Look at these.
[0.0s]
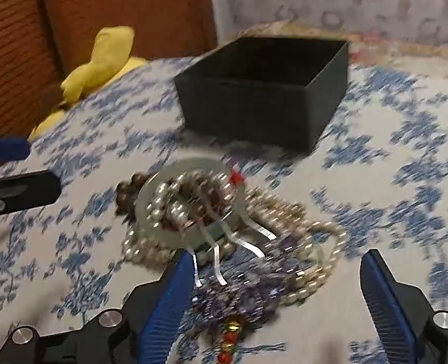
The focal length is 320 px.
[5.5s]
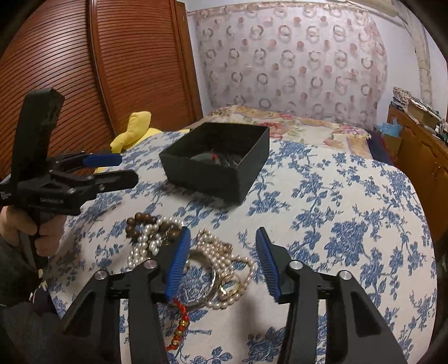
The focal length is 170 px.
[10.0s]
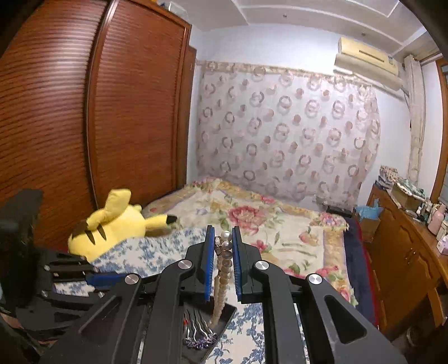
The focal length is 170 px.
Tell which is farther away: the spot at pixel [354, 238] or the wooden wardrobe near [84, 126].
the spot at pixel [354, 238]
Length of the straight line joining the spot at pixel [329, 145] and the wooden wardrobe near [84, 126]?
2148 mm
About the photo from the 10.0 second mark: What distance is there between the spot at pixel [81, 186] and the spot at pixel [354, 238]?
1725 mm
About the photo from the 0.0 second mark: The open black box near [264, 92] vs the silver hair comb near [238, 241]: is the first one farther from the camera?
yes
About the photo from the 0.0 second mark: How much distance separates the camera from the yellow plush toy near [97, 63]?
687 mm
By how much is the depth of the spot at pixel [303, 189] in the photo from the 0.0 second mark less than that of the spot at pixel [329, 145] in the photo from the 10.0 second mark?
1405 mm
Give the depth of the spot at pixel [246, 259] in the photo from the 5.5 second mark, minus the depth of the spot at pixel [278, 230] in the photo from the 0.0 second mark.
-26 mm
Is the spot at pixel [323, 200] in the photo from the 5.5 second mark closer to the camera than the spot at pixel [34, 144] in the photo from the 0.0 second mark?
yes
